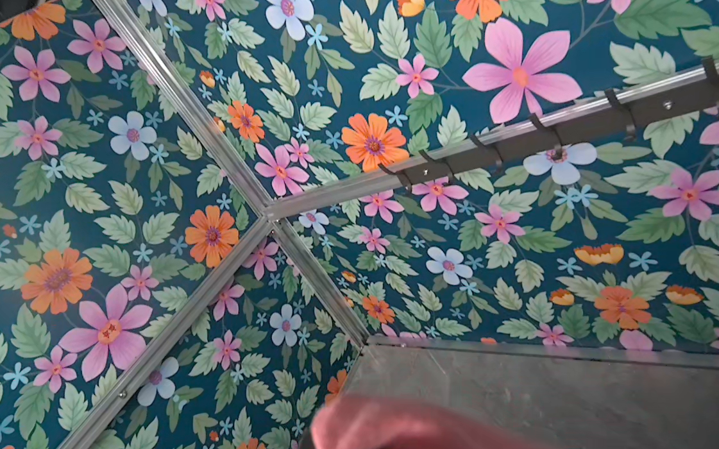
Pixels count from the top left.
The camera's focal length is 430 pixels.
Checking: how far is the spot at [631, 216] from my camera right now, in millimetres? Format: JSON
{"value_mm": 601}
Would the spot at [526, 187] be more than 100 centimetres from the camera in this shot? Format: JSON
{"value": false}
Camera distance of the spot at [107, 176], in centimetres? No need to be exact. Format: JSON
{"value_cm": 74}
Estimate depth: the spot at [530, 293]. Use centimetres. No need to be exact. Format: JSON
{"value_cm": 77}
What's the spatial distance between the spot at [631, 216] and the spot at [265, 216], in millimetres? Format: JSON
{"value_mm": 675}
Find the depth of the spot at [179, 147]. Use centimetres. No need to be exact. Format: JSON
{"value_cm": 85}
